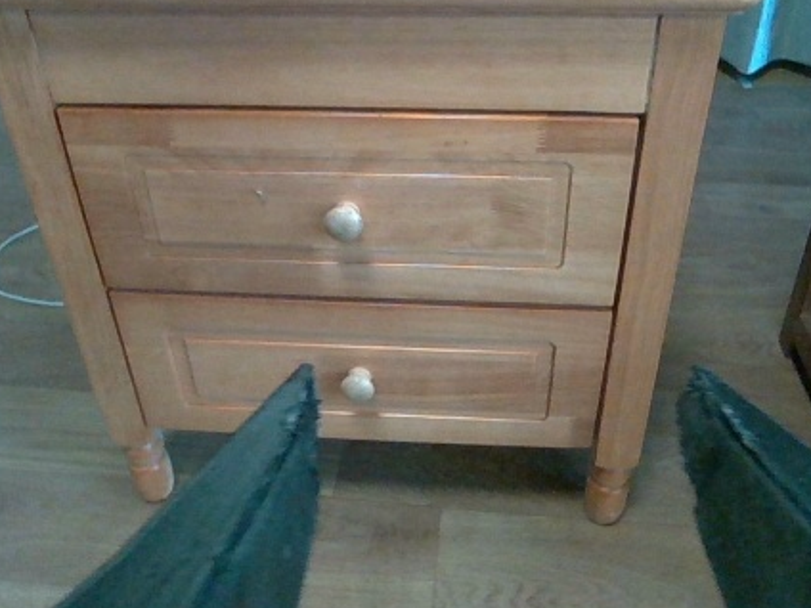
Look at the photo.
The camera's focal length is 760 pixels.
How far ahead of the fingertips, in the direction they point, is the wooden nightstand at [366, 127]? Approximately 35.6cm.
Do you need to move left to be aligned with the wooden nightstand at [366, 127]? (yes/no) Yes.
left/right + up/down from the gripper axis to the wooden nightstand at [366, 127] 4.5cm left, then 12.0cm down.
